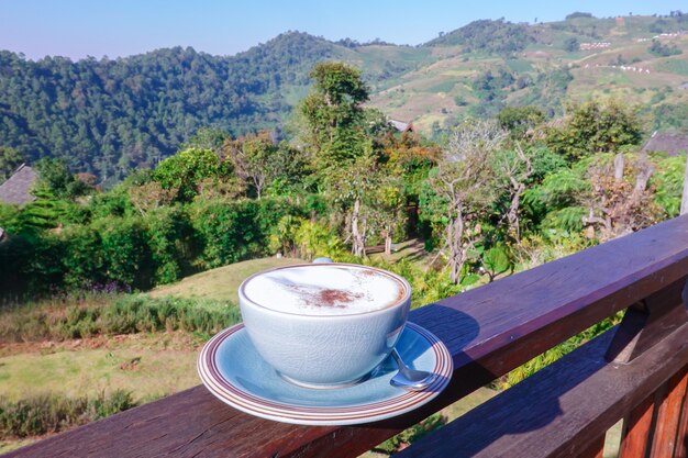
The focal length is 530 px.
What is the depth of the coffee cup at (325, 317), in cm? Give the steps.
Edges: (240, 313), (408, 313)
Physical size across the line of sight ~ 15.1 cm
Size in pixels = 408 - 240 = 168 px
Depth = focal length * physical size / size in pixels = 530 * 15.1 / 168 = 47.6 cm
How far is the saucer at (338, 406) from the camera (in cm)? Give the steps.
Edges: (197, 371), (454, 371)
Physical size across the line of sight ~ 22.8 cm
Size in pixels = 454 - 197 = 257 px
Depth = focal length * physical size / size in pixels = 530 * 22.8 / 257 = 47.0 cm
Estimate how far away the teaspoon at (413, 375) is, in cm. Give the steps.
Edges: (390, 353), (432, 381)
Physical size across the line of sight ~ 4.6 cm
Size in pixels = sqrt((432 - 390)**2 + (381 - 353)**2) = 50 px
Depth = focal length * physical size / size in pixels = 530 * 4.6 / 50 = 48.8 cm
